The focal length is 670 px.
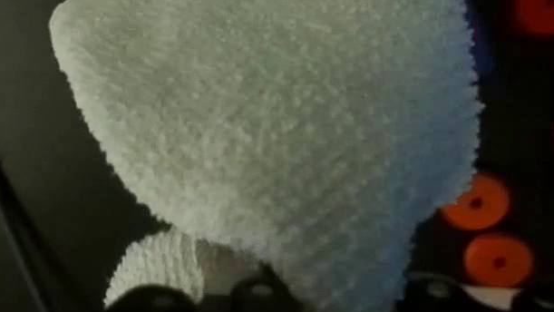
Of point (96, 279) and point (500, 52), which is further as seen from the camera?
point (96, 279)

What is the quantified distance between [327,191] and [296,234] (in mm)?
10

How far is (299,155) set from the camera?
5.25 inches

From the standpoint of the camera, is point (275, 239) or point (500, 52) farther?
point (500, 52)

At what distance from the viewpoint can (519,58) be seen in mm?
371

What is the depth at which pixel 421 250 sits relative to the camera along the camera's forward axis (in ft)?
1.39

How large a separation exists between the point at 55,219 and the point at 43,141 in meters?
0.06

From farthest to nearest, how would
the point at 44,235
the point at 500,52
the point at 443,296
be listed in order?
the point at 44,235 > the point at 500,52 > the point at 443,296

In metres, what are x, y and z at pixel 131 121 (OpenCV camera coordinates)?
(-0.031, -0.007, 0.139)

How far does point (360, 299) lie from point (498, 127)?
281 mm

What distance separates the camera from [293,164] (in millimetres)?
133

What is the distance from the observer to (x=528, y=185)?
0.40 meters

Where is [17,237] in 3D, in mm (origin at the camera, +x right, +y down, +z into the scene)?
(-179, 56, 441)

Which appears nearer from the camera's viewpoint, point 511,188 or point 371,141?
point 371,141

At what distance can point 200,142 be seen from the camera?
0.14 metres

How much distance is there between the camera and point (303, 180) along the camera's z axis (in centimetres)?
13.3

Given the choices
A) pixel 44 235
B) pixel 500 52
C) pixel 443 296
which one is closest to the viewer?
pixel 443 296

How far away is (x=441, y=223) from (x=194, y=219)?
0.30 metres

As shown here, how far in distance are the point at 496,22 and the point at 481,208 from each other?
104mm

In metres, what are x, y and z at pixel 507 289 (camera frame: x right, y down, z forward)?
(0.139, 0.082, 0.427)

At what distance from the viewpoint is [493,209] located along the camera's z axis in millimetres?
395

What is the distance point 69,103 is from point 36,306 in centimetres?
16.5

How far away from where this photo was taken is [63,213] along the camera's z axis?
0.44 meters
